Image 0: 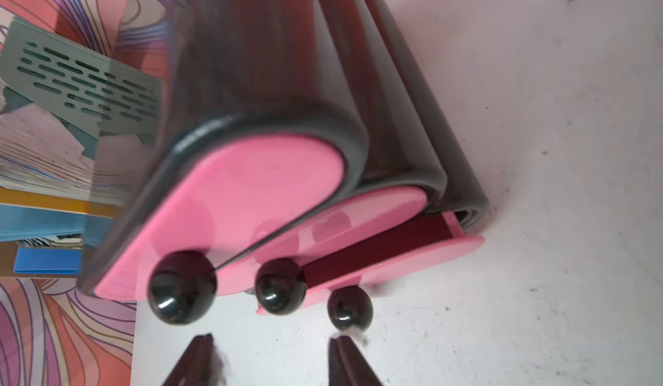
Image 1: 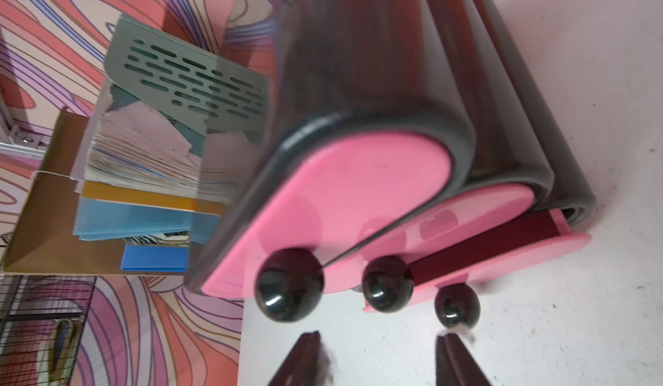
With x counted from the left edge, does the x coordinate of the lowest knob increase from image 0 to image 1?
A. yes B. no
A.
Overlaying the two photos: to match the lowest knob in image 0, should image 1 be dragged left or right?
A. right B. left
B.
